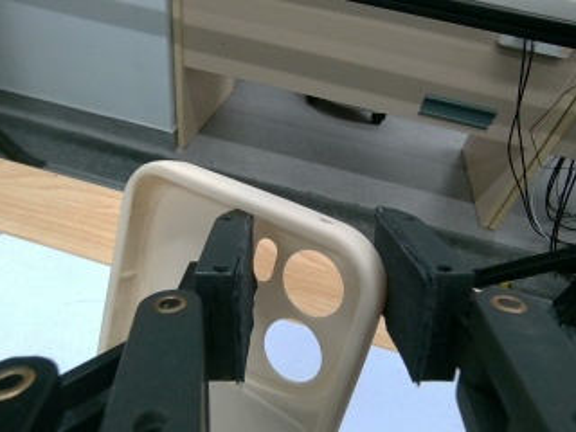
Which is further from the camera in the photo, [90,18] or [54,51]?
[54,51]

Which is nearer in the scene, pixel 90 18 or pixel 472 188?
pixel 90 18

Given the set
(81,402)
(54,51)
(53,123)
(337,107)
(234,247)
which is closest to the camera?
(81,402)

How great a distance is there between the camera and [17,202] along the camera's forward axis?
1.094 feet

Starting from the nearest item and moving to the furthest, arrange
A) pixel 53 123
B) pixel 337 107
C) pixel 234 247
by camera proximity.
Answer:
pixel 234 247, pixel 53 123, pixel 337 107

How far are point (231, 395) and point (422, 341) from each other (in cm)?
7.9

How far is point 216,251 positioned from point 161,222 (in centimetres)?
8.0

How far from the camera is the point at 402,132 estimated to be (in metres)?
1.894

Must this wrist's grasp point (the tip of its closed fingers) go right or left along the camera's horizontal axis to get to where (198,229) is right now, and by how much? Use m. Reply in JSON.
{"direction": "left", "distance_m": 0.039}

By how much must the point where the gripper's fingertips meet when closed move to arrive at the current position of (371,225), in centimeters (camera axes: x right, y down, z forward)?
(28.0, 2.7, 123.8)

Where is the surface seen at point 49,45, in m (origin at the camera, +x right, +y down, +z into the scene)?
(-0.829, -0.592, 1.330)

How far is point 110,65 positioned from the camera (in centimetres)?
132.3

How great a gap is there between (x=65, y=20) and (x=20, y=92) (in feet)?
1.393

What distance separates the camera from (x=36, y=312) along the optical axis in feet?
0.778

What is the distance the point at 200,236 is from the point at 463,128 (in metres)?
1.238

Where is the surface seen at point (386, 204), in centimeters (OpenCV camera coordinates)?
(36.1, -4.3, 145.2)

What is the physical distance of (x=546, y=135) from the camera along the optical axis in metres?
1.163

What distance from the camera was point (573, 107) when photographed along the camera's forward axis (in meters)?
1.090

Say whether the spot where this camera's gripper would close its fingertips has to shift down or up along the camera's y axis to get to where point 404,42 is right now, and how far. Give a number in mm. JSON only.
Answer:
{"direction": "up", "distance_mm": 490}

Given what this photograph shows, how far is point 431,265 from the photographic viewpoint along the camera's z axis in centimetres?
7.6

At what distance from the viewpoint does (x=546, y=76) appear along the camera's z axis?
1.059 meters

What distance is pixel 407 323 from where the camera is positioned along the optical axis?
0.272 feet

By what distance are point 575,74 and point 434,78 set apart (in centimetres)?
35.0

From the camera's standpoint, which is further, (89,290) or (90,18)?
(90,18)

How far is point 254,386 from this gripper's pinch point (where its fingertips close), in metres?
0.058

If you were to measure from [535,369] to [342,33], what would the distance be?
1.198 meters

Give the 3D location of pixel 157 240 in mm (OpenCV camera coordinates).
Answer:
(-54, 10, 159)
